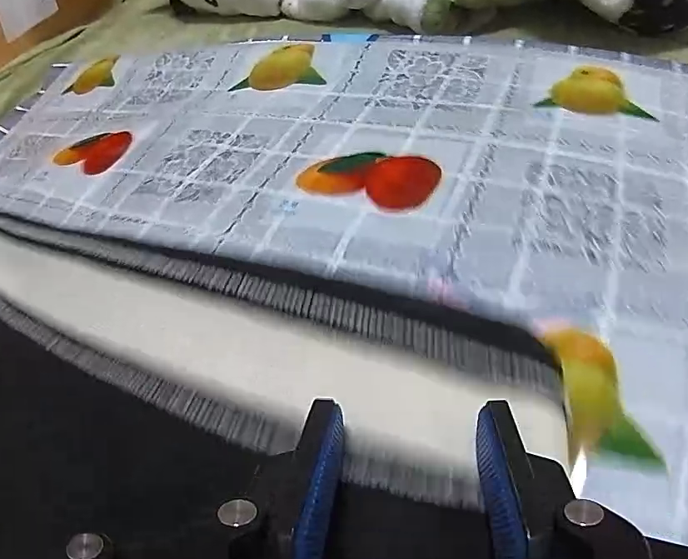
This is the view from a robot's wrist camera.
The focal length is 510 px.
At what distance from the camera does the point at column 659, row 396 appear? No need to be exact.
17 cm
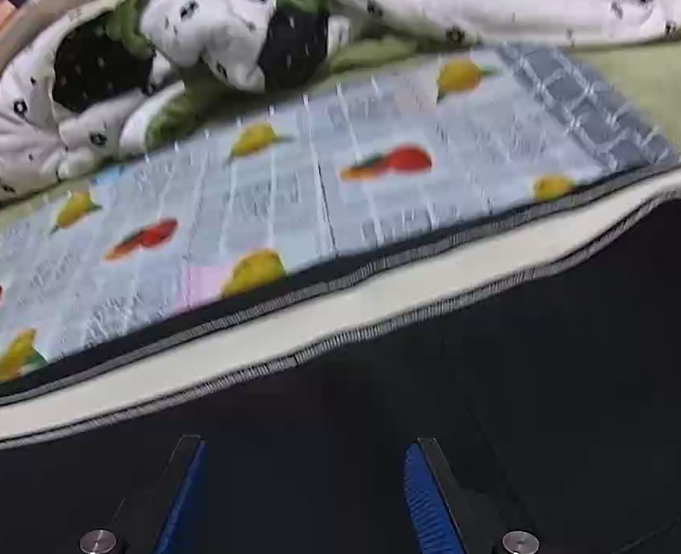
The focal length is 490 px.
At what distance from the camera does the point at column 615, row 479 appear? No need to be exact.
18 cm
